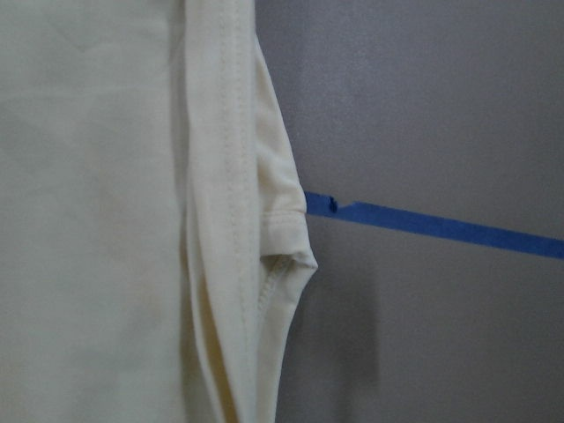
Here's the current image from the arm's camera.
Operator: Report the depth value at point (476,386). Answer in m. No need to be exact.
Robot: 0.19 m.
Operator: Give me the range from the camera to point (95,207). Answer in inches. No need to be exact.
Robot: 6 in.
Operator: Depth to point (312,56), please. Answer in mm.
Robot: 194 mm.
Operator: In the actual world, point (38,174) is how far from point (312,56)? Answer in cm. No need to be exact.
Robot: 13 cm.
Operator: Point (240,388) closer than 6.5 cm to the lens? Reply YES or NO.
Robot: NO.
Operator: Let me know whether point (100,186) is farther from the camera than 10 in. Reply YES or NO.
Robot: NO.
